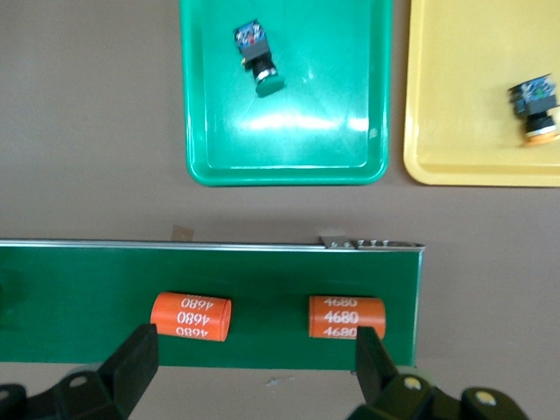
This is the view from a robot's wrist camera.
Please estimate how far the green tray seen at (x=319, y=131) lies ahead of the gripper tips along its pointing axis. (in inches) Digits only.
11.5
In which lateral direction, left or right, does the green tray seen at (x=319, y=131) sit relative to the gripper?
right
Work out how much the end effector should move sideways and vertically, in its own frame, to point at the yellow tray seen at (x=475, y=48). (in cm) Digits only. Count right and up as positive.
[25.5, 23.2]
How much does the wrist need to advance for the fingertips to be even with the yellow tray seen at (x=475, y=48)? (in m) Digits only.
0.281
